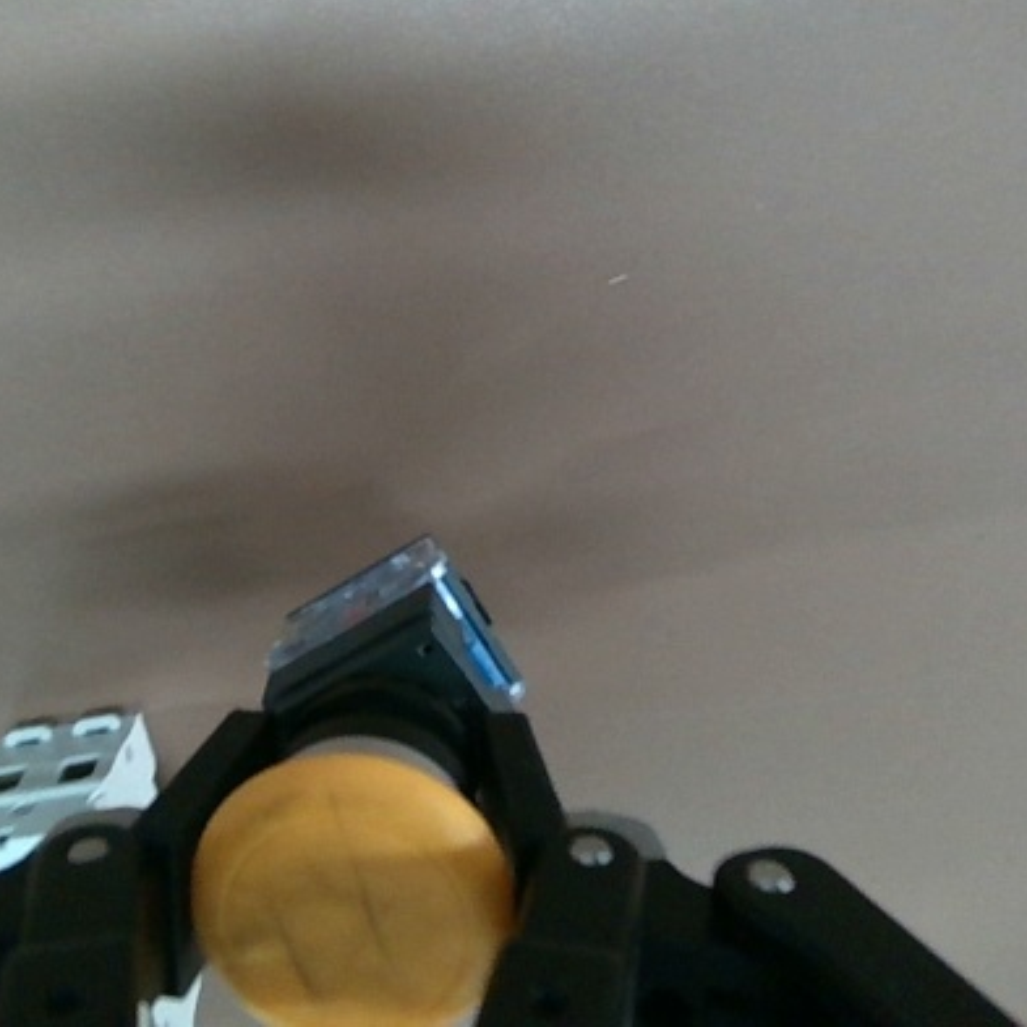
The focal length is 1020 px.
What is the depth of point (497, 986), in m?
0.088
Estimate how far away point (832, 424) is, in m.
0.231
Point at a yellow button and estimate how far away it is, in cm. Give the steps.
Location: (351, 881)
Edges: (194, 889), (510, 889)
Apparent size = 510 − 194 = 316 px
Physical size ≈ 3.8 cm
Depth = focal length × physical size ÷ apparent size = 1020 × 3.8 ÷ 316 = 12.3 cm
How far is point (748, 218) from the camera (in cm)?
21.5
